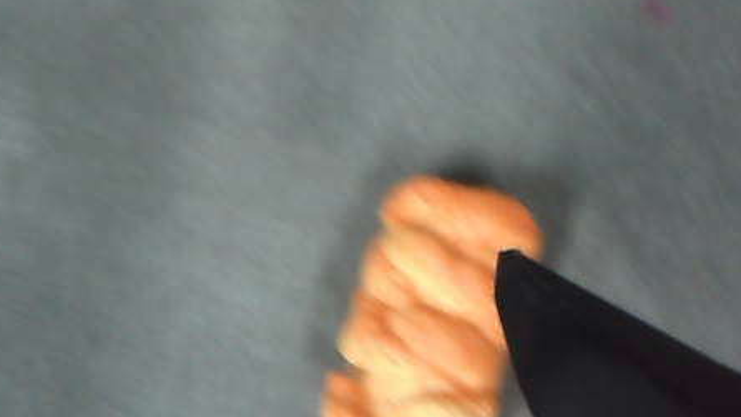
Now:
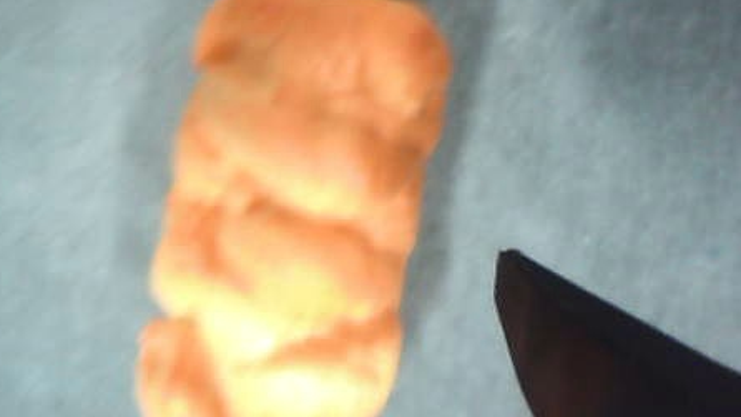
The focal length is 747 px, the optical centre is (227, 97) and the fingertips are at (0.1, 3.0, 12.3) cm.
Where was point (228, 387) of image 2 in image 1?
[382, 416]
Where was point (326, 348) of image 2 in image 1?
[450, 397]
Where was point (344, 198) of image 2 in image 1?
[470, 305]
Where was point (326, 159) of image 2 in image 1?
[461, 279]
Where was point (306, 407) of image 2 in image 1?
out of view
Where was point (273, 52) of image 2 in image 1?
[431, 213]
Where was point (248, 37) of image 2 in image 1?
[416, 203]
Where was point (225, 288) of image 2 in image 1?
[391, 349]
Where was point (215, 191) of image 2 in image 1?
[390, 291]
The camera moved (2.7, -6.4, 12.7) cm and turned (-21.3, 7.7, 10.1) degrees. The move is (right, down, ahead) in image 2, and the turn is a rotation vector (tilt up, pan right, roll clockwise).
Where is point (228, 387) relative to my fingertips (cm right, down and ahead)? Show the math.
Match in image 1: (382, 416)
Lens distortion: small
Corrected for the turn = (382, 416) rotated by (21.3, -7.7, -10.1) degrees = (296, 99)
Shift in y = 99 - 387 = -288 px
Pixels from centre = 99 - 97 = 2 px
Depth = (focal length * move down - pixels from centre * move ahead) / shift = (747 * (-6.4) - 2 * 12.7) / (-288) = (-4780.8 - 25.4) / (-288) = -4806.2 / (-288) = 16.7 cm
Right of the camera = (x - centre x) * depth / focal length = (228 - 227) * 16.7 / 747 = 0.0 cm
Down from the camera = (y - centre y) * depth / focal length = (387 - 97) * 16.7 / 747 = 6.5 cm
From the fingertips = (right, down, depth) - fingertips = (0.0, 6.5, 16.7) - (0.1, 3.0, 12.3) = (-0.1, 3.5, 4.4) cm
Is that point where the fingertips would close? no
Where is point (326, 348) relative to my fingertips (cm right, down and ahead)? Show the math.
Match in image 1: (450, 397)
Lens distortion: small
Corrected for the turn = (450, 397) rotated by (21.3, -7.7, -10.1) degrees = (354, 71)
Shift in y = 71 - 348 = -277 px
Pixels from centre = 71 - 97 = -26 px
Depth = (focal length * move down - pixels from centre * move ahead) / shift = (747 * (-6.4) - (-26) * 12.7) / (-277) = (-4780.8 - (-330.2)) / (-277) = -4450.6 / (-277) = 16.1 cm
Right of the camera = (x - centre x) * depth / focal length = (326 - 227) * 16.1 / 747 = 2.1 cm
Down from the camera = (y - centre y) * depth / focal length = (348 - 97) * 16.1 / 747 = 5.4 cm
From the fingertips = (right, down, depth) - fingertips = (2.1, 5.4, 16.1) - (0.1, 3.0, 12.3) = (2.0, 2.4, 3.8) cm
Is that point where the fingertips would close? no
